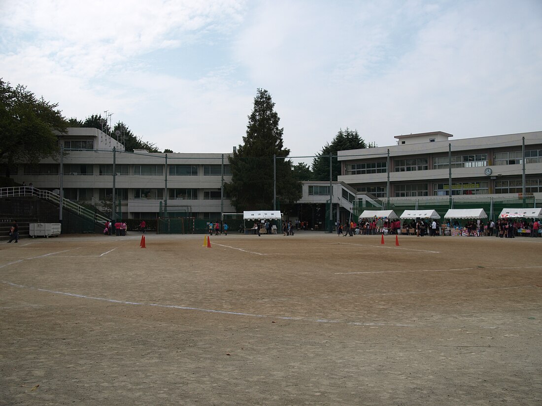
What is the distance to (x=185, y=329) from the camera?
7.37 metres

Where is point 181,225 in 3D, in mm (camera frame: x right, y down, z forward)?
(-10240, 2595, 57000)

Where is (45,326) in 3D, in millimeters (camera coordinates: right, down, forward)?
(-3435, 1885, 7586)

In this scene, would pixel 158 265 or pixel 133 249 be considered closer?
pixel 158 265

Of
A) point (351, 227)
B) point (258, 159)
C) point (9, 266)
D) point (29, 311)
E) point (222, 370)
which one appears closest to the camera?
point (222, 370)

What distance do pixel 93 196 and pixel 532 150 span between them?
59125 millimetres

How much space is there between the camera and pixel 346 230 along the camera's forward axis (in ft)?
192

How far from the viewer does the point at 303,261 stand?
19.1 m

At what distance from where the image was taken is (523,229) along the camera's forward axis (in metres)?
44.2

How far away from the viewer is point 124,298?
10.2 metres

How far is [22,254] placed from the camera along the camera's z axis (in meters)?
23.2

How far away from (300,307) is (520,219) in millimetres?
42210

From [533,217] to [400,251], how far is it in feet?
79.1

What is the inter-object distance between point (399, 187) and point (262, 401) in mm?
73800

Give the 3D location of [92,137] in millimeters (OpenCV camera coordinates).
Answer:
(-25812, -9541, 71938)

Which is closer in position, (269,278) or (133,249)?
(269,278)

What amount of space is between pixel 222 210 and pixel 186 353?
57.8m

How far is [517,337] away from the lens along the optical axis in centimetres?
685

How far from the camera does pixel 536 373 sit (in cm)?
524

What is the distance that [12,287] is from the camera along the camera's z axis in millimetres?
11898

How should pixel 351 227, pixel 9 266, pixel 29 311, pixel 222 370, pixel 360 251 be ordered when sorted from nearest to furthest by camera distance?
pixel 222 370 < pixel 29 311 < pixel 9 266 < pixel 360 251 < pixel 351 227

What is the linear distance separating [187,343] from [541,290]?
28.5ft

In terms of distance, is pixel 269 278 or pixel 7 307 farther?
pixel 269 278
